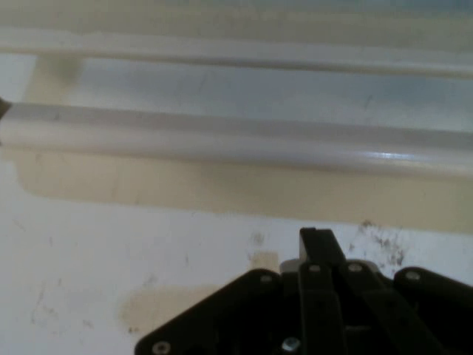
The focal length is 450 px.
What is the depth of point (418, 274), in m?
0.134
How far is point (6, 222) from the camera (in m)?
0.305
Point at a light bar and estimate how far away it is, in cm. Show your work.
Location: (236, 140)
Edges: (235, 162), (238, 119)
Span in the image = sqrt((238 - 235)^2 + (162 - 119)^2) = 43 px
True span: about 2.0 cm
Depth = focal length * true span / span in the image = 450 * 2.0 / 43 = 20.9 cm
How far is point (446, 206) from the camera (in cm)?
29.2
